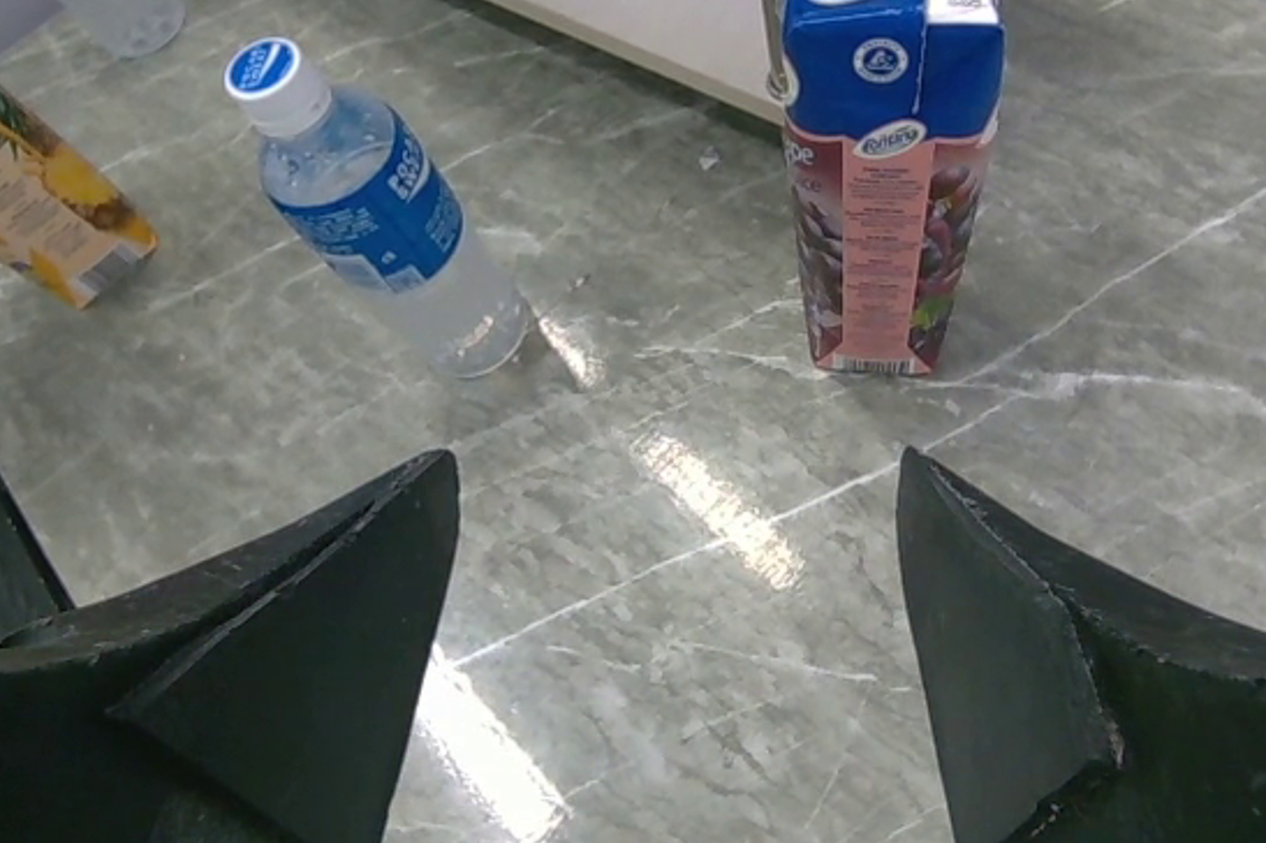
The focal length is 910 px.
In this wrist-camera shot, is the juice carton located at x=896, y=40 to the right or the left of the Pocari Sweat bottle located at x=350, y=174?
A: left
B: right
B
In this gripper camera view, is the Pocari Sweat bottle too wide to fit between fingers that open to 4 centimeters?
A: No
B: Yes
B
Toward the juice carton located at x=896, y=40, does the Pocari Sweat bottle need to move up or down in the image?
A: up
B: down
A
